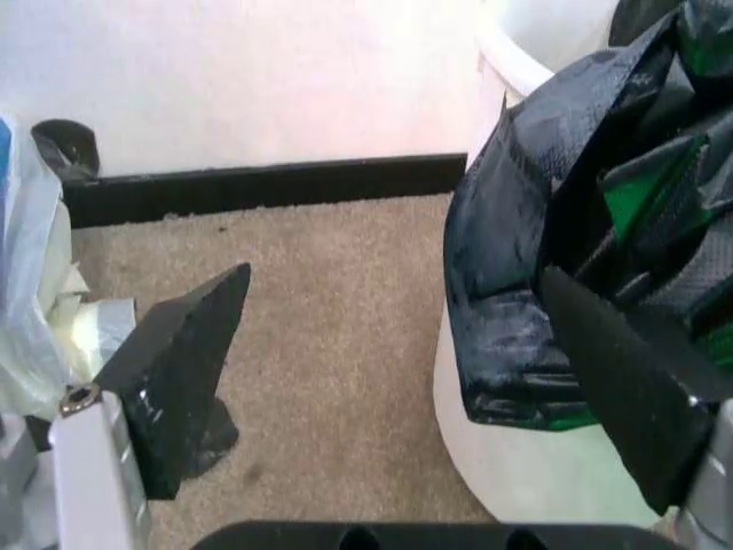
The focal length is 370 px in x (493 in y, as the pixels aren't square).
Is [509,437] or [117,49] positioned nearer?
[509,437]

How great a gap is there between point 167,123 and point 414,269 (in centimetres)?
34.7

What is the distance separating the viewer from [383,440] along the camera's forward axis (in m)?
0.37

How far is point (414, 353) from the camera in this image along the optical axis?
0.43 metres

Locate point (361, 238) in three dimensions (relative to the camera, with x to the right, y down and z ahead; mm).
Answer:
(-6, -42, 532)

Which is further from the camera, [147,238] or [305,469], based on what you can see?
[147,238]

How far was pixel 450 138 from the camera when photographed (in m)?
0.57

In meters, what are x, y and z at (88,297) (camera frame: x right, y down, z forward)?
(-0.326, 0.016, 0.433)

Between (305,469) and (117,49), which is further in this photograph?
(117,49)

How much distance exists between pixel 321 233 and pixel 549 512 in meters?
0.37

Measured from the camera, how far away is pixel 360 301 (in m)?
0.47

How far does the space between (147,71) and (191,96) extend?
0.05m

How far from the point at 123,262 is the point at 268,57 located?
0.27m

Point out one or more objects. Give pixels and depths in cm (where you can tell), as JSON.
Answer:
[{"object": "trash bin", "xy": [517, 482], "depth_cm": 28.2}, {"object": "garbage bag", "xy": [538, 264]}, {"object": "black baseboard", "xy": [263, 185], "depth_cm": 53.5}]

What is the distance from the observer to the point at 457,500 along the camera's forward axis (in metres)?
0.34

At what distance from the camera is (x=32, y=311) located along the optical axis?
30.0cm

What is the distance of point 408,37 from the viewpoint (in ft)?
1.57

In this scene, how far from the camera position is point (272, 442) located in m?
0.36
